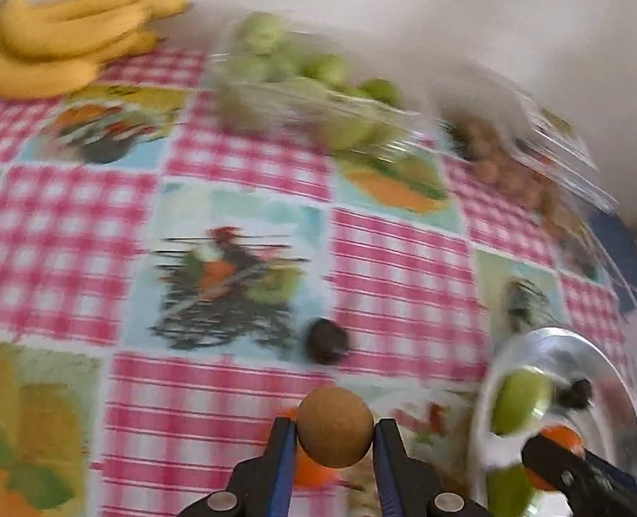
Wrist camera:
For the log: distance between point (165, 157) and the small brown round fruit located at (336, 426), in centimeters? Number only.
23.2

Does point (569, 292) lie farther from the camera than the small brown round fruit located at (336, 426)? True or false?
true

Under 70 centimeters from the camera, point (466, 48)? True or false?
true

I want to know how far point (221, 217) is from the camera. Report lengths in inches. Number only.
9.8

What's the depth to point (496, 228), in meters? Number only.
0.345

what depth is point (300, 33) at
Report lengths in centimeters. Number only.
32.6

